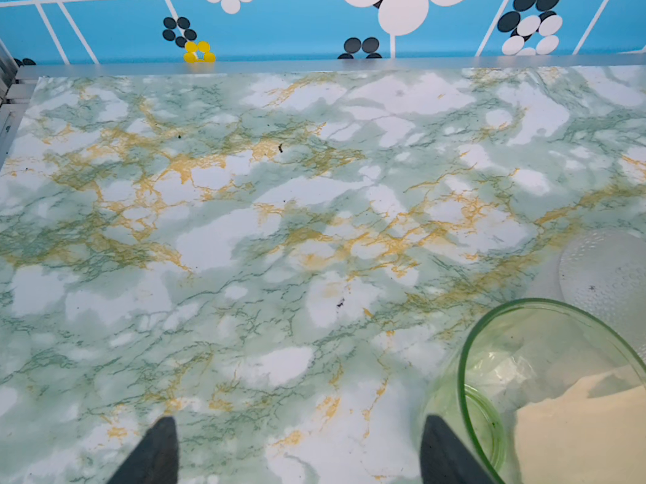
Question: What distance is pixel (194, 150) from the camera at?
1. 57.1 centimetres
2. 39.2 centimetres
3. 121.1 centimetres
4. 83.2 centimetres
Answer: 2

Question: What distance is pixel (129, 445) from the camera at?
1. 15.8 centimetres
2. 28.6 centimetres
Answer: 2

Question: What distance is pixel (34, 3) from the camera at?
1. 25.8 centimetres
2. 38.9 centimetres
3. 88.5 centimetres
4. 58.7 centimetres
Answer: 2

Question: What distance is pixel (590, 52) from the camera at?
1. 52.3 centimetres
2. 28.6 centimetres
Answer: 1

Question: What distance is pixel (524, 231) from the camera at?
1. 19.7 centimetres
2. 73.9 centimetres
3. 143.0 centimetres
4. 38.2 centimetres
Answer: 4

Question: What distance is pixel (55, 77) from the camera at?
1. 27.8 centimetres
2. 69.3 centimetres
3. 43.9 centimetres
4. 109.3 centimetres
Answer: 3

